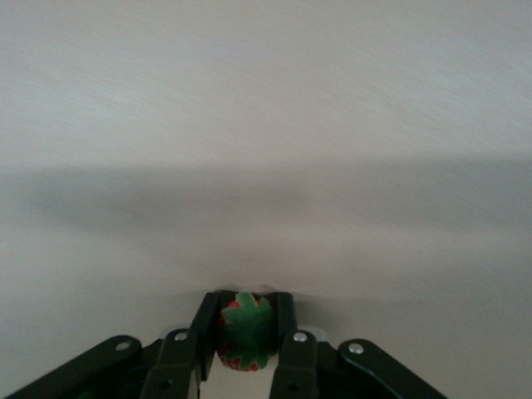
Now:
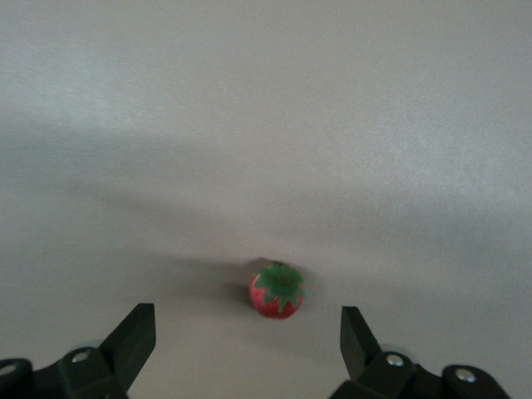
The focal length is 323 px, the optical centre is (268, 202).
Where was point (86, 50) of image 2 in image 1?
out of view
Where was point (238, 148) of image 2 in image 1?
out of view
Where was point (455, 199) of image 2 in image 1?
out of view
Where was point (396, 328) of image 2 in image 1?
[499, 48]
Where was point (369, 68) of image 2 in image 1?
out of view
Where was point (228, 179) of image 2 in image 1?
out of view
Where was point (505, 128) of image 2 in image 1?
out of view
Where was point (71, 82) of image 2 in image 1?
out of view
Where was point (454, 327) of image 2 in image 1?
out of view
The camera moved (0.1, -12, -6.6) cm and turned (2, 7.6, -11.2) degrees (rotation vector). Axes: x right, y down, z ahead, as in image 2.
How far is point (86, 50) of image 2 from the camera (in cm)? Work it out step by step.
Same point in image 1: out of view, so can't triangulate
Estimated depth: about 18.0 cm
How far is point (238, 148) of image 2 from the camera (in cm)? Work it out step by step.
Same point in image 1: out of view, so can't triangulate
Estimated depth: about 18.8 cm
